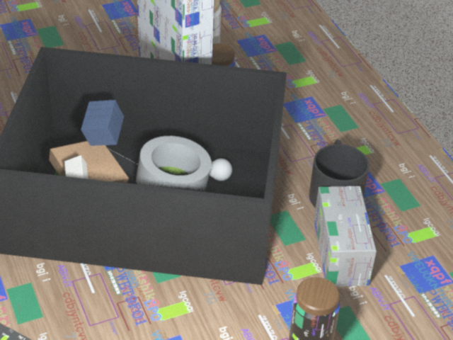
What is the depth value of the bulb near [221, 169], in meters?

1.55

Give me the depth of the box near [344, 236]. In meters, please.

1.39

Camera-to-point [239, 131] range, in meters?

1.60

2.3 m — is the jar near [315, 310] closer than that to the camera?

Yes

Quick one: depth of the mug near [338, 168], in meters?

1.57

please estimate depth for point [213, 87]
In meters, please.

1.55

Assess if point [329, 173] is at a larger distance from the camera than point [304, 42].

No

